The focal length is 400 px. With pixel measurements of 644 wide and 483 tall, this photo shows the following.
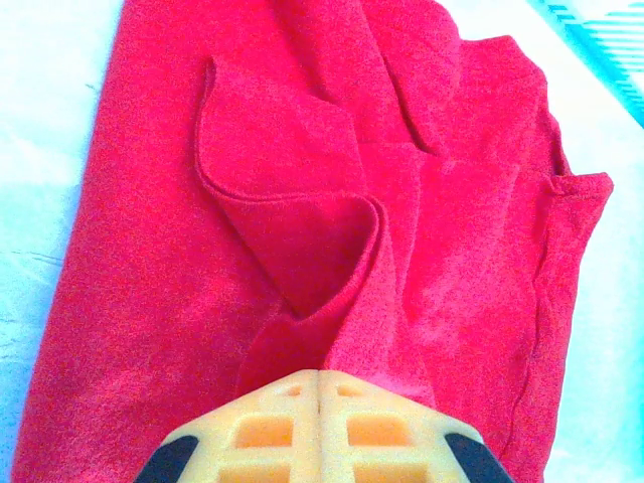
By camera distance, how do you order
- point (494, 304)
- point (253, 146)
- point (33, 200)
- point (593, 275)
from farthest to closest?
point (593, 275) → point (494, 304) → point (253, 146) → point (33, 200)

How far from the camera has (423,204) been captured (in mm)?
157

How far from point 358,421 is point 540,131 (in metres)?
0.200

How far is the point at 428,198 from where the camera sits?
158mm

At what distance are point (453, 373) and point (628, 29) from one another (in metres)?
0.279

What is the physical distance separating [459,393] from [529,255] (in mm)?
82

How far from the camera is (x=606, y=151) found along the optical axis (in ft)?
0.934

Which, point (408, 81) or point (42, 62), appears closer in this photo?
point (42, 62)

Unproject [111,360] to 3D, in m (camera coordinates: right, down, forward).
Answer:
(-0.052, 0.030, 0.099)

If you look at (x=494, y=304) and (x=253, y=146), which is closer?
(x=253, y=146)

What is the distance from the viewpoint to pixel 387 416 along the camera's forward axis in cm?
7.0

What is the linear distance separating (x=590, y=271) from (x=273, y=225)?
264 mm

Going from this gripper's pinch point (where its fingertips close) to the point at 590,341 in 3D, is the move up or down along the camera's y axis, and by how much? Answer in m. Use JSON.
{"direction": "down", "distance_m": 0.036}

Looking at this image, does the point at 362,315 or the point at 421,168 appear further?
the point at 421,168

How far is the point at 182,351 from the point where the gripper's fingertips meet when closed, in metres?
0.043

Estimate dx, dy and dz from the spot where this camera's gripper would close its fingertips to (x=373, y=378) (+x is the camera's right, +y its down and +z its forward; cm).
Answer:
(1.5, 0.3, 1.7)

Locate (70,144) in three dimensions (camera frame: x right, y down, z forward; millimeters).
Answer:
(-62, -25, 99)

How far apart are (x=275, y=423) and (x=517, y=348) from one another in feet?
0.576

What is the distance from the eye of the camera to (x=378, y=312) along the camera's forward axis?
11.1 cm

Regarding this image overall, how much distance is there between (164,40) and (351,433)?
0.350ft

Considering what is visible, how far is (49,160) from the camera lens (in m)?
0.097

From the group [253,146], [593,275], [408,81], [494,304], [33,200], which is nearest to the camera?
[33,200]

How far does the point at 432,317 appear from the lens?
0.163m

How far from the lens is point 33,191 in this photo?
0.095 m

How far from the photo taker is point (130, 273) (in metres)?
0.101

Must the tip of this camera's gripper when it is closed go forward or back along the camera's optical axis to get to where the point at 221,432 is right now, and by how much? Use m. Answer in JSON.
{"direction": "back", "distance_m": 0.029}

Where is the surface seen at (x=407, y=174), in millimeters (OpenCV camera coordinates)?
(33, -25, 145)
